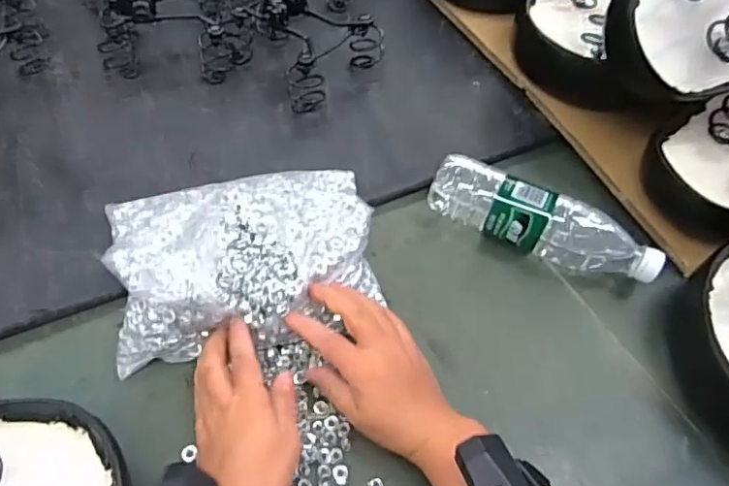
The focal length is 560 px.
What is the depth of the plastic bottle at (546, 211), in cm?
57.0
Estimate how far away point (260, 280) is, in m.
0.49
